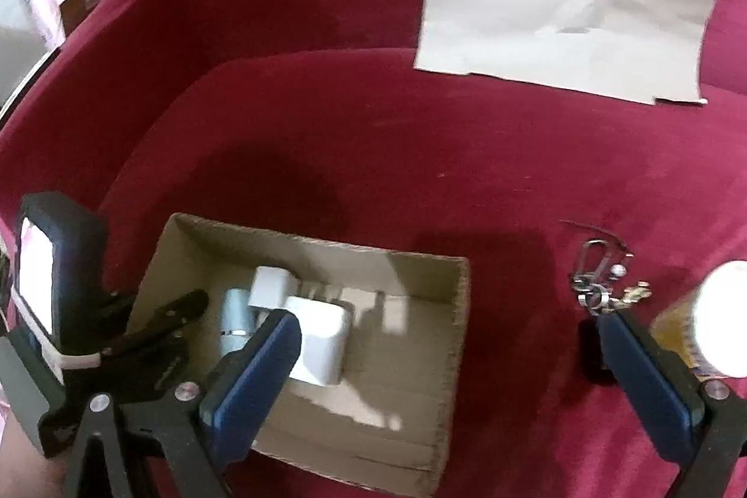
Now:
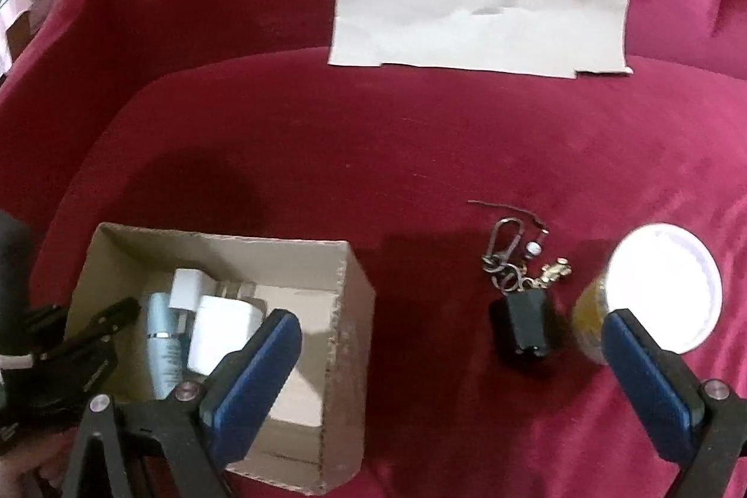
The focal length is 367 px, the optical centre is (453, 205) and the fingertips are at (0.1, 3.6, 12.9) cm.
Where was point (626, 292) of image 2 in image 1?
[711, 321]
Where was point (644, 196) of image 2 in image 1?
[715, 227]
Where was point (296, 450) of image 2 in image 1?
[400, 457]
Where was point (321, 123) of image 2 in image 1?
[410, 128]
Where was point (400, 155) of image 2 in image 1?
[490, 168]
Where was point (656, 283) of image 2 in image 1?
[734, 315]
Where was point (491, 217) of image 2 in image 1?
[579, 237]
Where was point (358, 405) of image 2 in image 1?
[451, 412]
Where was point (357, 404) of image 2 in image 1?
[451, 411]
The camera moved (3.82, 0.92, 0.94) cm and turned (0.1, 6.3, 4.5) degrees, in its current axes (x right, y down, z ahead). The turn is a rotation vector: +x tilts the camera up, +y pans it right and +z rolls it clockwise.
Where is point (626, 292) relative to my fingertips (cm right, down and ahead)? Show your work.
In image 1: (711, 321)
Lens distortion: too large to triangulate
Estimated depth ≈ 14.5 cm
Right of the camera ≈ 7.6 cm
Down from the camera ≈ 3.8 cm
From the fingertips = (right, down, depth) − fingertips = (7.6, 3.8, 14.5) − (0.1, 3.6, 12.9) = (7.5, 0.2, 1.6) cm
If I closed now, would that point be between the fingertips? no
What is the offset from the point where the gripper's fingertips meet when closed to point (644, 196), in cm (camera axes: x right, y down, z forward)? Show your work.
In image 1: (715, 227)
Lens distortion: too large to triangulate
Estimated depth ≈ 25.7 cm
Right of the camera ≈ 14.8 cm
Down from the camera ≈ -0.7 cm
From the fingertips = (right, down, depth) − fingertips = (14.8, -0.7, 25.7) − (0.1, 3.6, 12.9) = (14.7, -4.3, 12.8) cm
If I closed now, would that point be between the fingertips? no
